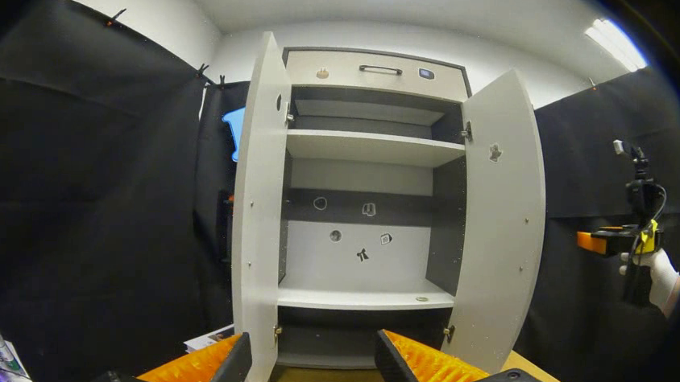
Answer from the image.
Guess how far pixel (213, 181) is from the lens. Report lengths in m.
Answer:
roughly 1.132 meters
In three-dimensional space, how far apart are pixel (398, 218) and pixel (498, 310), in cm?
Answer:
roughly 47.7 centimeters
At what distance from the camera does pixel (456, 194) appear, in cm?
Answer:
roughly 66.8 centimeters
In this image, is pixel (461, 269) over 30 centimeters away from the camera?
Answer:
yep
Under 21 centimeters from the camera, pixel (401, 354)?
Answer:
yep
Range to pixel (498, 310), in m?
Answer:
roughly 0.391 meters
